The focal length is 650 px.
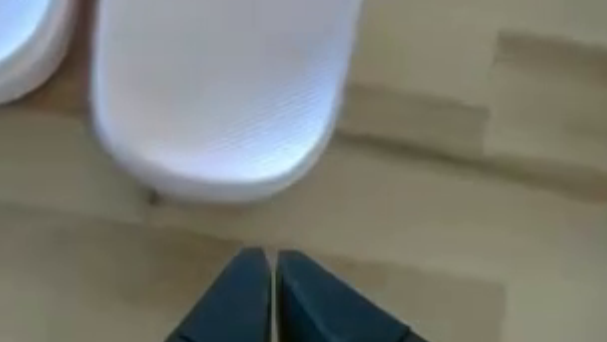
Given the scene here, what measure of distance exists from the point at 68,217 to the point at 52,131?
0.097 ft

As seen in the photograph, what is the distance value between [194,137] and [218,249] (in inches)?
1.84

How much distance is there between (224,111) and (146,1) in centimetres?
4.1

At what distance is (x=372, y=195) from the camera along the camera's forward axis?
228mm

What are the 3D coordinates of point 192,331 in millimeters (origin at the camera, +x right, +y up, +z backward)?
(-13, -18, -73)

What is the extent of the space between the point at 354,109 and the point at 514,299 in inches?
3.37

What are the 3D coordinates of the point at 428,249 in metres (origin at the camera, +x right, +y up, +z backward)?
(0.042, -0.027, -0.230)

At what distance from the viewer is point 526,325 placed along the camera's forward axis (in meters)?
0.234

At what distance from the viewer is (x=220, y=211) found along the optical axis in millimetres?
219

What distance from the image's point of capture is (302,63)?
199 mm

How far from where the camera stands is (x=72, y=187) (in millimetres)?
212

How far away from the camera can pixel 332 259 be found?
22.4 centimetres

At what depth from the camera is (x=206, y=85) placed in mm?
192

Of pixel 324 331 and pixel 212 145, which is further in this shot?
pixel 212 145

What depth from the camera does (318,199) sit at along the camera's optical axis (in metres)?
0.225

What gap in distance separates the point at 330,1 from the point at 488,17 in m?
0.068

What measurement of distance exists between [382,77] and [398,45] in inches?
0.51

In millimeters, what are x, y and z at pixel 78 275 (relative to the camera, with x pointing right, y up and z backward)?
(-75, -35, -210)

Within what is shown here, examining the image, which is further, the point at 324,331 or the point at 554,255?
the point at 554,255

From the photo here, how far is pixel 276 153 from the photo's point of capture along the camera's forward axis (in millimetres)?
192

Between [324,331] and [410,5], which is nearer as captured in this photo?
[324,331]
